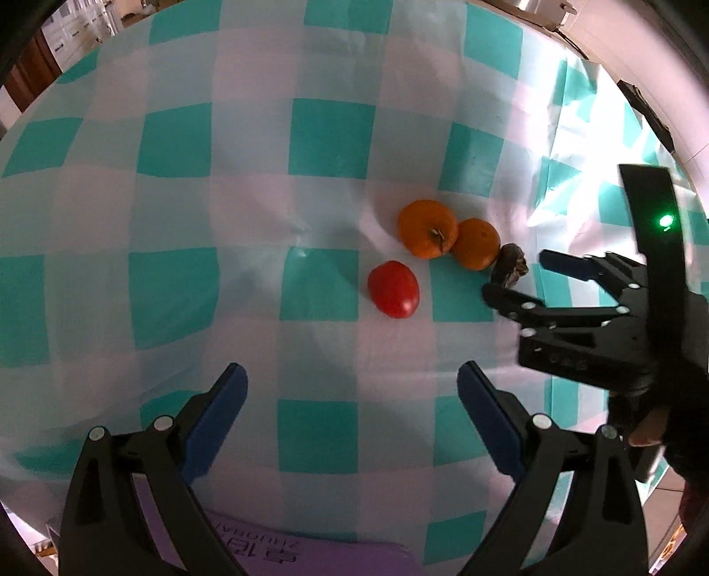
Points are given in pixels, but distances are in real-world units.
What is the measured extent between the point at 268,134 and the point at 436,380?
0.209 m

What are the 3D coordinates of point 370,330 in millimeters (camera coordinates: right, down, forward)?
(12, 27, 193)

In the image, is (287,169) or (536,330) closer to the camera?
(536,330)

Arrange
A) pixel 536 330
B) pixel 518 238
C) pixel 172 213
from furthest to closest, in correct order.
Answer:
pixel 518 238, pixel 172 213, pixel 536 330

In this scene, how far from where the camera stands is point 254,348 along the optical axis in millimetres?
180

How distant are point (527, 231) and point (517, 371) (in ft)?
0.438

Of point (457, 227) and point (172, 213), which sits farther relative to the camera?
point (457, 227)

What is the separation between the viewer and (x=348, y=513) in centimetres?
15.4

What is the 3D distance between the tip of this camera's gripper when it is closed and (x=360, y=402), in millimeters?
64

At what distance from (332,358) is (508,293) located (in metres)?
0.127

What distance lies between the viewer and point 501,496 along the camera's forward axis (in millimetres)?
162

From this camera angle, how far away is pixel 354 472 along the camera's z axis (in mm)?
164

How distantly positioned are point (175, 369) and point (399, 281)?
0.157m

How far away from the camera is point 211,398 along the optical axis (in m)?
0.082

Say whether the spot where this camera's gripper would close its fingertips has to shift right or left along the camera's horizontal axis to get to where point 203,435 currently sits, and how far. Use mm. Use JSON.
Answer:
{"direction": "left", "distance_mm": 47}

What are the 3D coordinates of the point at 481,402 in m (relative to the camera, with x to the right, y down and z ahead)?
(0.047, 0.040, 0.086)

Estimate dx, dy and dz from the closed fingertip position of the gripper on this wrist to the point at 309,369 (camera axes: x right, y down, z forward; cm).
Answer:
(-3.0, 1.8, 5.1)

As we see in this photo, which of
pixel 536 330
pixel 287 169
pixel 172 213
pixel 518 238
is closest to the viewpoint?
pixel 536 330

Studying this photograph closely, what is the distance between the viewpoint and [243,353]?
178mm

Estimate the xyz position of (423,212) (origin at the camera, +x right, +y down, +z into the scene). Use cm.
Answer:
(4.9, -5.5, 18.2)

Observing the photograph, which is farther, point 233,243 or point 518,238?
point 518,238

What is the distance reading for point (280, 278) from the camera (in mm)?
193

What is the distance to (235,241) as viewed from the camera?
0.163 meters

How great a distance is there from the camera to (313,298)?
19.5cm

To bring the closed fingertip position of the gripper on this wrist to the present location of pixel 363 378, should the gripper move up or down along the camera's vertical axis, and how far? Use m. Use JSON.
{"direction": "down", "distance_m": 0.025}

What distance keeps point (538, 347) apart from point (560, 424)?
0.538 feet

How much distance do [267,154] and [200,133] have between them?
0.052 m
